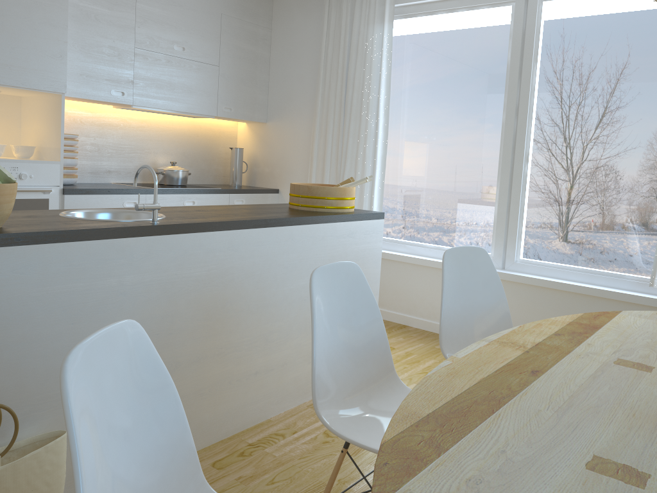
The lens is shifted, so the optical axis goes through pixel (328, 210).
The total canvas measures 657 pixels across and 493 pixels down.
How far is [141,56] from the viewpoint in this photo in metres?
4.19

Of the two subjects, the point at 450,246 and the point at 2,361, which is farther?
the point at 450,246

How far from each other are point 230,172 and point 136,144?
0.92 metres

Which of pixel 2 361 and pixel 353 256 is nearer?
pixel 2 361

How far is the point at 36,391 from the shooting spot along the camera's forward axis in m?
1.79

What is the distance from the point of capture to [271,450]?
7.82 ft

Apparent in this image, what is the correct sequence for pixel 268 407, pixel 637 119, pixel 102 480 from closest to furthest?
pixel 102 480 < pixel 268 407 < pixel 637 119

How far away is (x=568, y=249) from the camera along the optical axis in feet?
12.3

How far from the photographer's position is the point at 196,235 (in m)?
2.22

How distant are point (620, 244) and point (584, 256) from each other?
0.23m

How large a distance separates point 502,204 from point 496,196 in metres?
0.07

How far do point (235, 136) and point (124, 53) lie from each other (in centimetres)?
159

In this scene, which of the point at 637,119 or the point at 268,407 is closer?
the point at 268,407

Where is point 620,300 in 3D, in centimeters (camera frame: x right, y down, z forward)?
(176, 54, 343)

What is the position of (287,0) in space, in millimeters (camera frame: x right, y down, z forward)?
(-370, -1879, 5077)

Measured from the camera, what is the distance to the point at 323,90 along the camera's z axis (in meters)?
4.79

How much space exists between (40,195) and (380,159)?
94.9 inches

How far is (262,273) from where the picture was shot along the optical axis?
2.54m

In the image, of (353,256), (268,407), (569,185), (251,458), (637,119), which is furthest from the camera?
(569,185)

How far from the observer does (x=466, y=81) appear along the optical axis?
4.15m

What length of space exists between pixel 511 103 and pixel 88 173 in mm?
3172

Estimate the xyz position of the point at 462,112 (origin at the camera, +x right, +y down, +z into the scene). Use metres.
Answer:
(0.99, -0.72, 4.17)

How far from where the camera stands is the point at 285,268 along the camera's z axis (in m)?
2.66
